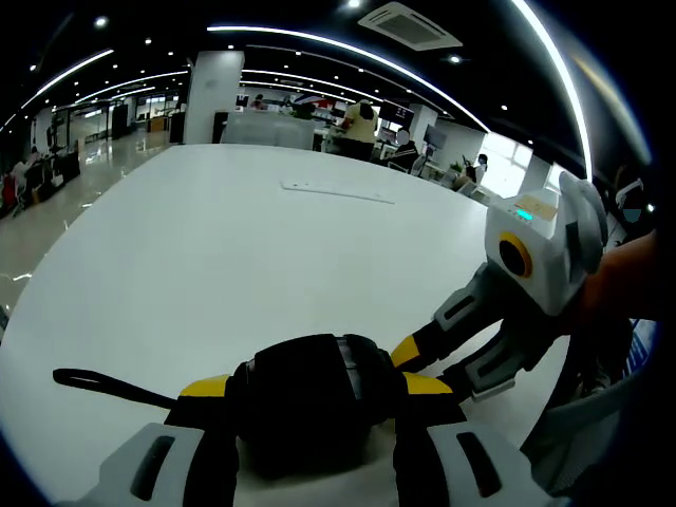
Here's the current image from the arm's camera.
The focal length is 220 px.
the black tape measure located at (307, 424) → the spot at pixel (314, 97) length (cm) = 721.8
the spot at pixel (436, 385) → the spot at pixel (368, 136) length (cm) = 298.0
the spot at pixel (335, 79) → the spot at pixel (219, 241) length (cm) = 712.9
